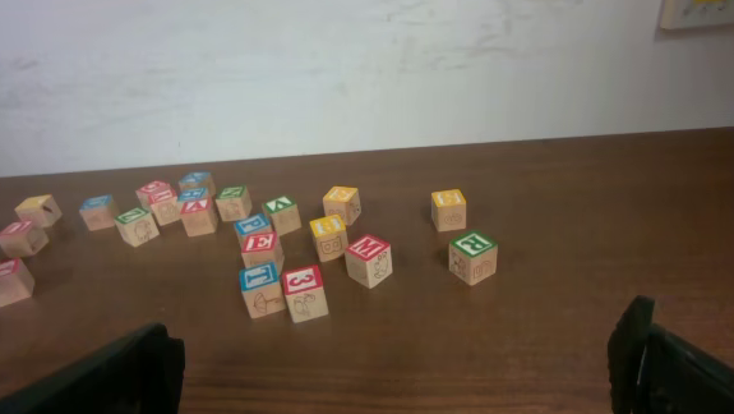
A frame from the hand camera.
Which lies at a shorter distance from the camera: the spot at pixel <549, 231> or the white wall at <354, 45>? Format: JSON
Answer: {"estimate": "spot at pixel <549, 231>"}
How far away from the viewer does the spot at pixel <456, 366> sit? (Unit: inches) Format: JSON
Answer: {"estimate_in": 11.3}
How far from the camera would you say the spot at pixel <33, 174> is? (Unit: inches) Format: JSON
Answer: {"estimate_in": 27.3}
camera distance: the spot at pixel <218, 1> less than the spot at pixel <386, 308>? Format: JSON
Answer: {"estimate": false}
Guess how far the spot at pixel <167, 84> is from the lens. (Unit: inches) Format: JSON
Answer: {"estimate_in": 23.5}
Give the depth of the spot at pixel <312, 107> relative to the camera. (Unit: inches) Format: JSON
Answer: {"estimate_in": 23.6}
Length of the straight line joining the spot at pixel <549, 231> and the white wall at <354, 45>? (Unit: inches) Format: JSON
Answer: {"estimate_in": 13.5}
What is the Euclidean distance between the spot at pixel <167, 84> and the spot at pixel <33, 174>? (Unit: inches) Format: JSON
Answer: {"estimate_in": 12.1}
